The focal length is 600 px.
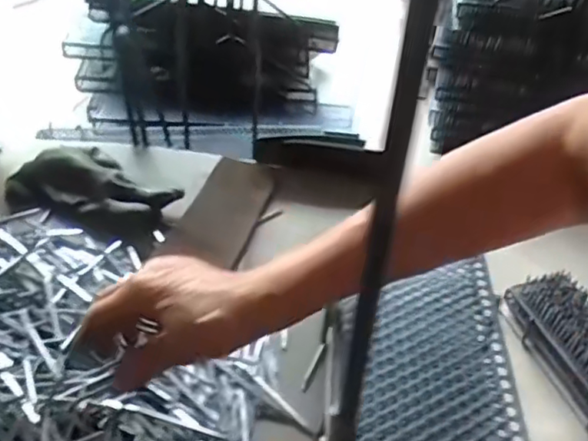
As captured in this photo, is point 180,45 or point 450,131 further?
point 450,131

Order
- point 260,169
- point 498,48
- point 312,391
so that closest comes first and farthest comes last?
point 312,391 → point 260,169 → point 498,48

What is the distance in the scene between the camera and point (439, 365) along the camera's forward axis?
484 mm

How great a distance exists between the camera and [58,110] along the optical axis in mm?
1778

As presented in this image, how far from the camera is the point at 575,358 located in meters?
1.117

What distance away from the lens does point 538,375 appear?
1181 mm

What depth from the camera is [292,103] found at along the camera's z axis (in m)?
1.434

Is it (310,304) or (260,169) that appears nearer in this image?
(310,304)

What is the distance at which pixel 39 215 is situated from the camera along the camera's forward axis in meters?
0.691

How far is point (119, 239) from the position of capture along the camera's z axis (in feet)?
2.116

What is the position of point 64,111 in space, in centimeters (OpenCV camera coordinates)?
(-66.4, -31.8, 175.2)

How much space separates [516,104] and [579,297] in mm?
652

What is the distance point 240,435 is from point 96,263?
233mm

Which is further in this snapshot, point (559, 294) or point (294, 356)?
point (559, 294)

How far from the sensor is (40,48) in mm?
2044

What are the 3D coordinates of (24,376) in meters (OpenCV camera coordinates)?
(-0.226, 0.131, 0.513)

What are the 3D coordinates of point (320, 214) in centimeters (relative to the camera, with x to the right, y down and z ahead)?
(3.2, -0.7, 73.5)

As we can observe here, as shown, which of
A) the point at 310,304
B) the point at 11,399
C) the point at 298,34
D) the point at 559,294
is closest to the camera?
the point at 310,304

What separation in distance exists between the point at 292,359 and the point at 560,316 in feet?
2.626

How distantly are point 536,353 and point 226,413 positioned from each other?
86.5 cm

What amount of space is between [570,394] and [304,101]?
0.853 m

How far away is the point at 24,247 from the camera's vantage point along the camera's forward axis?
2.092ft

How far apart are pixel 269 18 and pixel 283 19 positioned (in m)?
0.032
